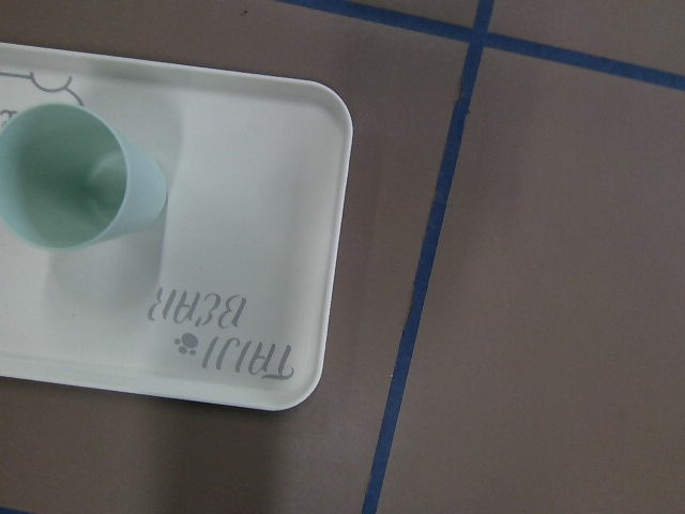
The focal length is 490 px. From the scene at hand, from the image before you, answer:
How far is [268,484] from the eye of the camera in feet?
1.14

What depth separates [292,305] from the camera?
13.47 inches

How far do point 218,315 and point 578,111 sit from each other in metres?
0.28

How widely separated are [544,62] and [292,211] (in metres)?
0.20

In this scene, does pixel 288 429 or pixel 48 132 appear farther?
pixel 288 429

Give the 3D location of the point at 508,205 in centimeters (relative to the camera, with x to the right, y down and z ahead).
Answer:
(11.4, -3.5, 34.1)

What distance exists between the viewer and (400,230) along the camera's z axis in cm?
34.1

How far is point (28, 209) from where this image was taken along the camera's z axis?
0.28 metres

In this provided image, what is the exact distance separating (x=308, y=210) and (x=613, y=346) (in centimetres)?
23.3

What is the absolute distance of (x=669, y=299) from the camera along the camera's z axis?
34.5 cm

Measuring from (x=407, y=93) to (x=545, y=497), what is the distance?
299 millimetres

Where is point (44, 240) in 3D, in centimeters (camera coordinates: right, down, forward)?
(-17.0, -0.9, 28.1)

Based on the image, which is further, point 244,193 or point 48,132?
point 244,193

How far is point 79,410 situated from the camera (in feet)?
1.13

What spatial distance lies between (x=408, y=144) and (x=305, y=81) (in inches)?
3.17

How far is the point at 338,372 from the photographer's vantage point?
34.5 centimetres

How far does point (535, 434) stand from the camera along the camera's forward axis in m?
0.35

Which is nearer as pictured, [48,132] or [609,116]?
[48,132]

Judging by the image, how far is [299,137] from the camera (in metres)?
0.34

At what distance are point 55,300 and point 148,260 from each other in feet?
0.23

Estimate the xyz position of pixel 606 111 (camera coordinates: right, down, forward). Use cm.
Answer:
(18.0, -9.8, 33.9)
